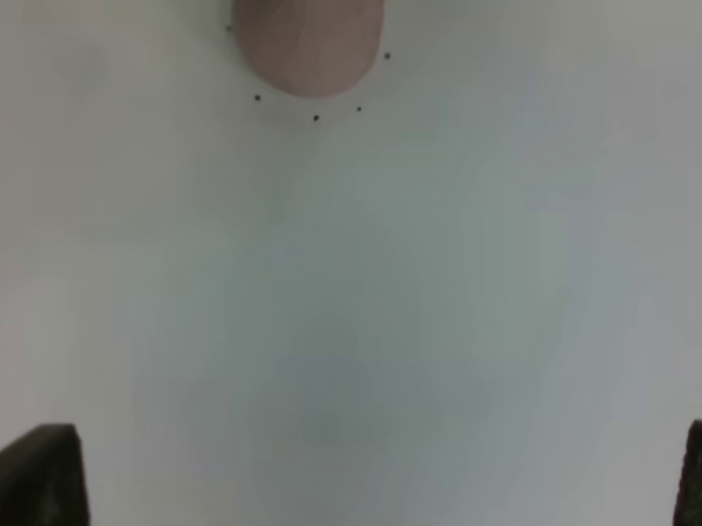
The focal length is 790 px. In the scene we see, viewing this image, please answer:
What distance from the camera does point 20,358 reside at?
1.212 ft

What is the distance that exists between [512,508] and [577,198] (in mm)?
155

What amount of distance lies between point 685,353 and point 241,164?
235 millimetres

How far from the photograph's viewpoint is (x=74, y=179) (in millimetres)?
392

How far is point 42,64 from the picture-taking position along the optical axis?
408 millimetres

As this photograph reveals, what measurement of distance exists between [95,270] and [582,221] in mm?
239

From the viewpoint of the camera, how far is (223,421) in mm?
366

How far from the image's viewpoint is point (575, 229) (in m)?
0.396

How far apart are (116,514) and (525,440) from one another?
0.618ft

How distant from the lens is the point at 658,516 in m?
0.364

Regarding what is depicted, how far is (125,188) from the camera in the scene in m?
0.392

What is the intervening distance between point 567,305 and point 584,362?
0.029m

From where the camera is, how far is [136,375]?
36.9cm

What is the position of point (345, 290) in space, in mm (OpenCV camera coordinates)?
(-3, 14, 383)

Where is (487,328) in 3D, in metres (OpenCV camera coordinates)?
(0.066, 0.032, 0.381)

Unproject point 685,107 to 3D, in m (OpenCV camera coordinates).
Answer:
(0.174, -0.081, 0.416)

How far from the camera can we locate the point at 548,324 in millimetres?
383

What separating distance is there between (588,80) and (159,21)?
0.738 feet
